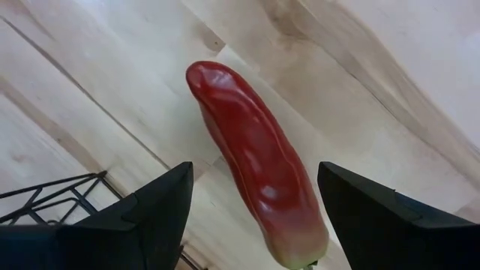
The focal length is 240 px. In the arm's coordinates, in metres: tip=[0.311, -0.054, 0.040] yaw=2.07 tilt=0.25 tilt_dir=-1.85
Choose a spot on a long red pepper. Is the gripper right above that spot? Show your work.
Long red pepper: pixel (258, 169)
Where the gripper would land: (264, 165)
Gap right in the image: about -0.004 m
Gap up in the image: about -0.003 m
Image right, in the arm's axes = (cos(yaw), sin(yaw)) = (cos(2.07), sin(2.07)) = (-0.479, 0.878)
Image up, in the arm's axes = (-sin(yaw), cos(yaw)) = (-0.878, -0.479)
Move = gap right * image right + gap up * image up = -0.004 * (-0.479, 0.878) + (-0.003) * (-0.878, -0.479) = (0.005, -0.002) m
Goal = tip + move = (0.311, -0.054) + (0.005, -0.002) = (0.316, -0.056) m
Length of the move = sqrt(0.005^2 + (-0.002)^2) = 0.005 m
Lined up (within 0.02 m)? 0.005 < 0.02, so yes
